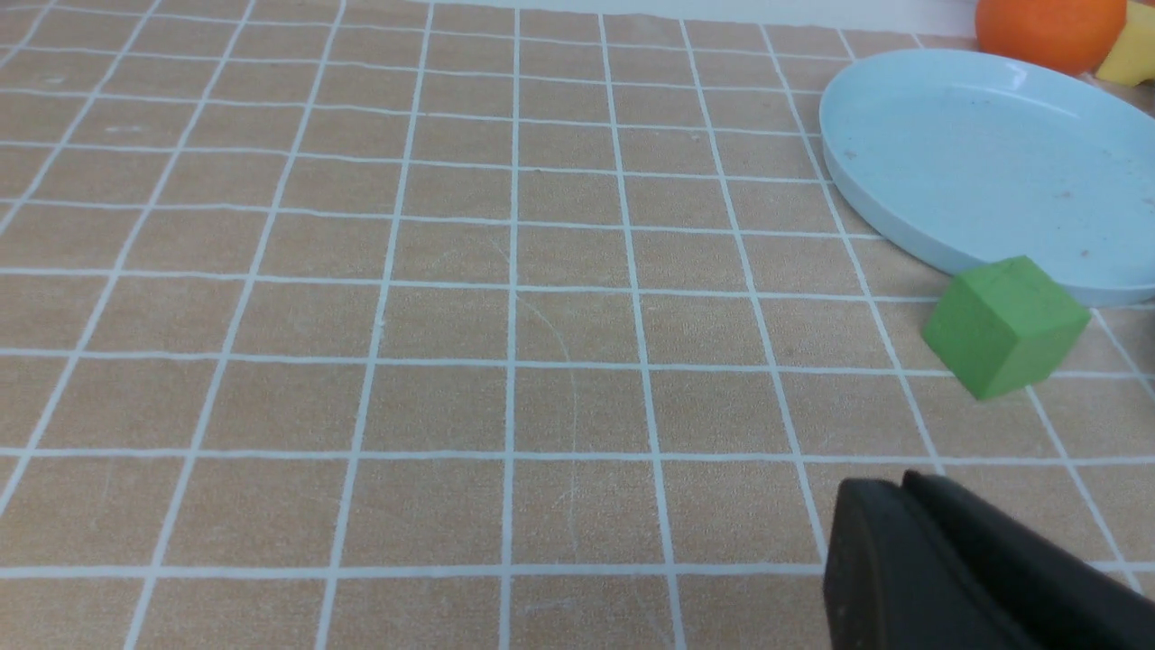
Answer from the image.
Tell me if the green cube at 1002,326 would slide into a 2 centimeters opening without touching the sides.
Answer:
No.
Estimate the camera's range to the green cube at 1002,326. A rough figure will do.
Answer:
27 centimeters or so.
